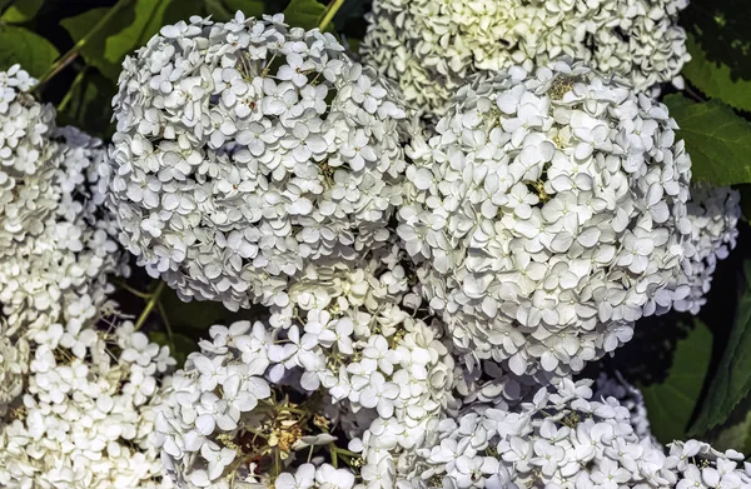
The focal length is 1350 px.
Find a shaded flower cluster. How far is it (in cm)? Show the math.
Position in the image: (250, 158)
Opposite edges: (113, 178), (398, 135)
Apparent size = √((398 − 113)² + (178 − 135)²) = 288 px
Actual size ≈ 17.5 cm
Distance = focal length × actual size / apparent size = 1350 × 17.5 / 288 = 82.0 cm
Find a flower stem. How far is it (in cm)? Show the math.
Position in the image: (149, 305)
Opposite edges: (137, 330), (163, 282)
Apparent size = √((163 − 137)² + (330 − 282)²) = 55 px
Actual size ≈ 4.1 cm
Distance = focal length × actual size / apparent size = 1350 × 4.1 / 55 = 100.6 cm
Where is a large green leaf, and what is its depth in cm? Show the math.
Position in the image: (679, 385)
Opposite edges: (657, 438), (704, 324)
Apparent size = √((704 − 657)² + (438 − 324)²) = 123 px
Actual size ≈ 9.4 cm
Distance = focal length × actual size / apparent size = 1350 × 9.4 / 123 = 103.2 cm
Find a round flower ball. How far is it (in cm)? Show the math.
Position in the image: (547, 216)
Opposite edges: (500, 362), (592, 71)
Apparent size = √((592 − 500)² + (362 − 71)²) = 305 px
Actual size ≈ 17.9 cm
Distance = focal length × actual size / apparent size = 1350 × 17.9 / 305 = 79.2 cm
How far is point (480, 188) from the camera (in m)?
0.786
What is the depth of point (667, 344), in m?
1.029
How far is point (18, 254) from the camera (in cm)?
91.8
